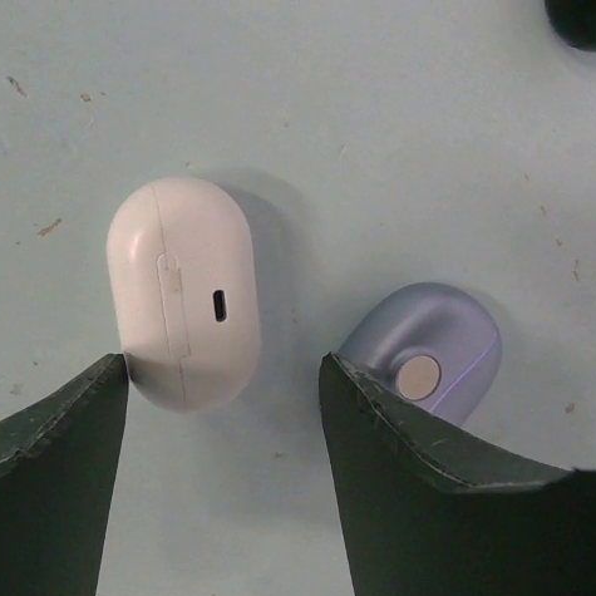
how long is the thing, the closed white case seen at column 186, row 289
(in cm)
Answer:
6.4 centimetres.
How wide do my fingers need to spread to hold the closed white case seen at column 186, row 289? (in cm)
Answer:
3.9 centimetres.
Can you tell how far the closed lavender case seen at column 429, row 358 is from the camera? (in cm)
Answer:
16.3 centimetres.
